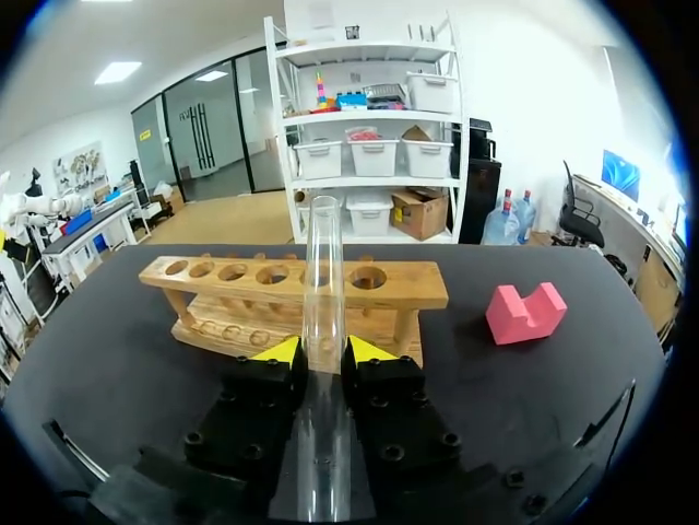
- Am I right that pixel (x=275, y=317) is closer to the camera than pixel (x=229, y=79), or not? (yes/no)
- yes
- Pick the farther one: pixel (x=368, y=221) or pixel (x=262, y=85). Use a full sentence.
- Of pixel (x=368, y=221) and pixel (x=262, y=85), the more remote from the camera is pixel (x=262, y=85).
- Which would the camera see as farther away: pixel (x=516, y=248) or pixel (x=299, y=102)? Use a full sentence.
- Comparing pixel (x=516, y=248) with pixel (x=299, y=102), the object at greater depth is pixel (x=299, y=102).
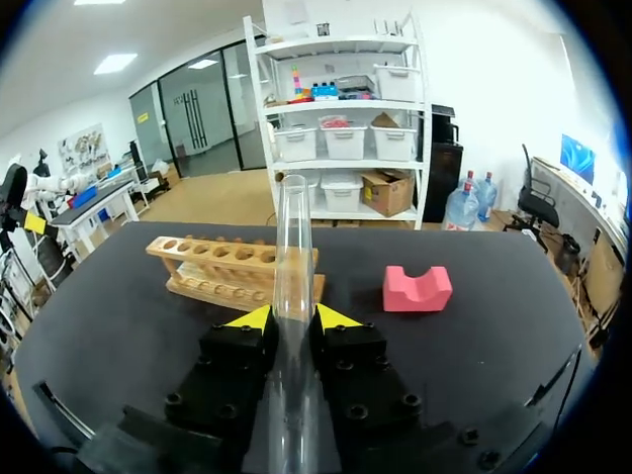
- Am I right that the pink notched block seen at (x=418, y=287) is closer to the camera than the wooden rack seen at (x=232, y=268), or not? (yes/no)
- no
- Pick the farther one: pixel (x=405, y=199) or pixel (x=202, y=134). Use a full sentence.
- Of pixel (x=405, y=199) and pixel (x=202, y=134), the more remote from the camera is pixel (x=202, y=134).
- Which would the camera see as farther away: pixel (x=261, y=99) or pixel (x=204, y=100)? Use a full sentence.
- Comparing pixel (x=261, y=99) with pixel (x=204, y=100), the object at greater depth is pixel (x=204, y=100).
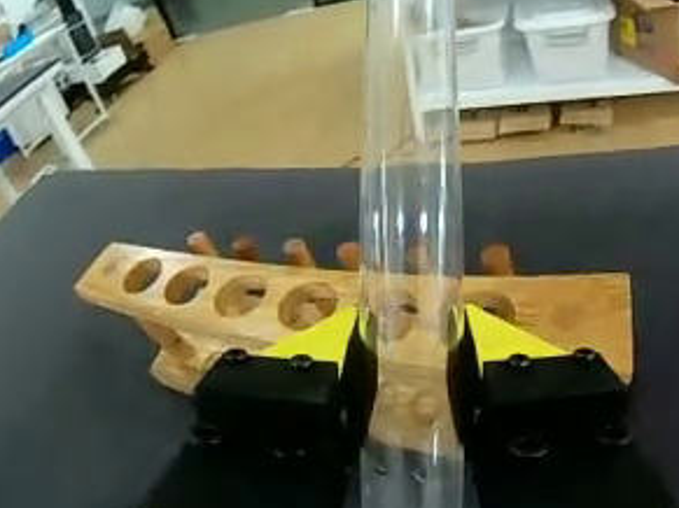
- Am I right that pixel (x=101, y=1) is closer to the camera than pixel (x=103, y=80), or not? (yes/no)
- no
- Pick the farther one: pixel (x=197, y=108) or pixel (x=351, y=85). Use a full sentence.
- Of pixel (x=197, y=108) and pixel (x=351, y=85), the more remote from the camera is pixel (x=197, y=108).
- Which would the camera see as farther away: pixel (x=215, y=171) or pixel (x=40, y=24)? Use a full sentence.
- Comparing pixel (x=215, y=171) with pixel (x=40, y=24), the object at greater depth is pixel (x=40, y=24).
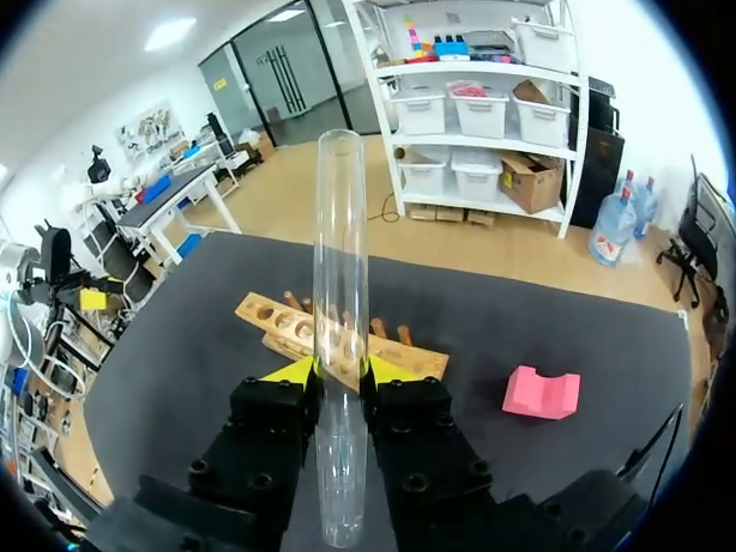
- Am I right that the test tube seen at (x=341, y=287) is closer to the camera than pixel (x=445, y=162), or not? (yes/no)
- yes
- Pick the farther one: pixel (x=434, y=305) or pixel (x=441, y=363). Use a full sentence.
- Of pixel (x=434, y=305) and pixel (x=441, y=363), the more remote from the camera is pixel (x=434, y=305).
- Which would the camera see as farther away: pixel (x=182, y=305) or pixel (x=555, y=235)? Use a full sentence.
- Comparing pixel (x=182, y=305) with pixel (x=555, y=235), the object at greater depth is pixel (x=555, y=235).
